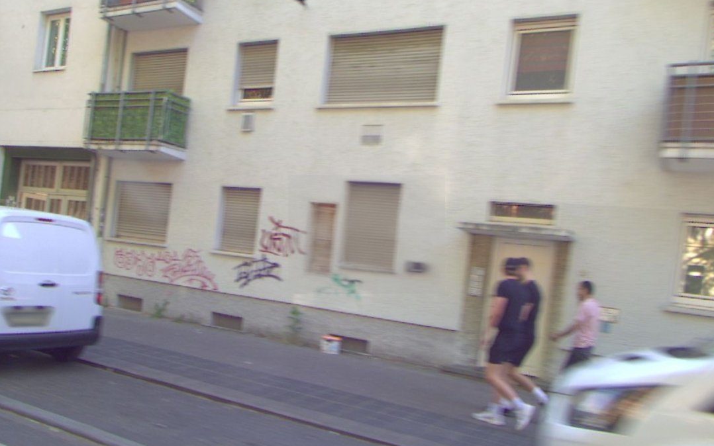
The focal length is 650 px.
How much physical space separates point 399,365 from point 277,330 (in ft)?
8.25

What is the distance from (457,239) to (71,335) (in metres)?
6.00

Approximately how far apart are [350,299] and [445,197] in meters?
2.32

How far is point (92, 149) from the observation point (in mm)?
13414

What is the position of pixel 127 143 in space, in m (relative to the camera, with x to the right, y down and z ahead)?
(-4.64, -1.54, 12.94)

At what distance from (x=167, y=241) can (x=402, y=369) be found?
19.1 ft

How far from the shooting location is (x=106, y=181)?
14120 millimetres

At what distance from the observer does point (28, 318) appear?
6.72m

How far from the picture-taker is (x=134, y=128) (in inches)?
511

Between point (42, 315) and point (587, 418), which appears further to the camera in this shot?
point (42, 315)

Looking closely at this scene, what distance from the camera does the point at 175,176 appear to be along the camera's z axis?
13.4 m

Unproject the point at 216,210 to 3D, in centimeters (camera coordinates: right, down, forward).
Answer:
(-281, -23, 1281)

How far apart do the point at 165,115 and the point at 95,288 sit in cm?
586

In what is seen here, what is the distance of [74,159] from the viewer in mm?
14915

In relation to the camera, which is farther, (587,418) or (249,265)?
(249,265)

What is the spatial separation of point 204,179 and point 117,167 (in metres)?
2.53

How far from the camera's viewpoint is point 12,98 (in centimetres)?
1573

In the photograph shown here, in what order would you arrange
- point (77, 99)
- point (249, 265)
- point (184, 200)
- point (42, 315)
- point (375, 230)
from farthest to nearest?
1. point (77, 99)
2. point (184, 200)
3. point (249, 265)
4. point (375, 230)
5. point (42, 315)

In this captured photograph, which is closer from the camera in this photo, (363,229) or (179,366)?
(179,366)

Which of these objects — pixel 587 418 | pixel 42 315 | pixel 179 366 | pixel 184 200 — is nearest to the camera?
pixel 587 418

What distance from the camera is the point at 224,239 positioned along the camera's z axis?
12814 mm

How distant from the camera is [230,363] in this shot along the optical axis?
896cm

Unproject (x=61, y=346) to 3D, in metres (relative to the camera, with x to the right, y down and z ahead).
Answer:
(-3.33, 1.33, 6.99)
